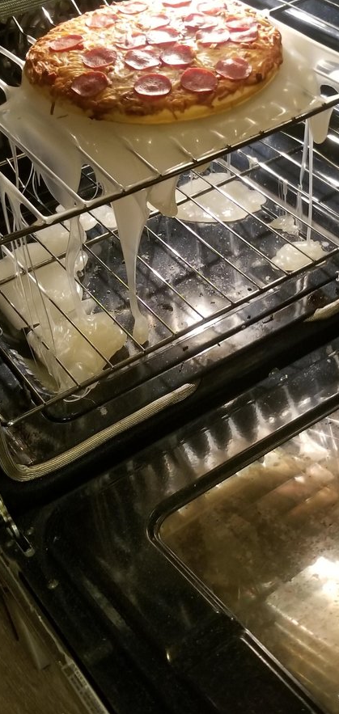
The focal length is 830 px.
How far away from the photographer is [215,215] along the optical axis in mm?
1362

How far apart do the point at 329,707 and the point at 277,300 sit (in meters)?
0.57

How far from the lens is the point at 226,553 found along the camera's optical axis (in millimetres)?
1040

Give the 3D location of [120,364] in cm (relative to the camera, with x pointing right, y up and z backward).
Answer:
(-6, -1, -107)

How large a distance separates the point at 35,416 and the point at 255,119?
48cm

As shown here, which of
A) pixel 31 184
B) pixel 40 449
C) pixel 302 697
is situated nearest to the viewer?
pixel 302 697

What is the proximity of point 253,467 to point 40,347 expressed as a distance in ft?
1.11

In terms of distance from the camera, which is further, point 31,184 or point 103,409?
point 31,184

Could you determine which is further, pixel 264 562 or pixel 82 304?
pixel 82 304

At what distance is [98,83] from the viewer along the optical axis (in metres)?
1.01

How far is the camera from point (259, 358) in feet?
3.93

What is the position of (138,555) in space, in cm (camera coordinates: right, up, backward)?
(-4, -24, -104)

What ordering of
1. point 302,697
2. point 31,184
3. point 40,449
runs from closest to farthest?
point 302,697
point 40,449
point 31,184

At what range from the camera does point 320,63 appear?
112cm

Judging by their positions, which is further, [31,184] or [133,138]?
[31,184]

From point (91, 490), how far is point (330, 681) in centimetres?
38

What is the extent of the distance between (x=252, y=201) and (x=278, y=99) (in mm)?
337

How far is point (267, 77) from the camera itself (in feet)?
3.45

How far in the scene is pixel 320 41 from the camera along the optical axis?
50.0 inches

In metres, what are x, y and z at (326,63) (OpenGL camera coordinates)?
(0.21, 0.40, -1.12)

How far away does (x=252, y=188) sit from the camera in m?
1.40

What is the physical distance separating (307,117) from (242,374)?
0.38 meters

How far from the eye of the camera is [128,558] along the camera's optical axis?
40.7 inches
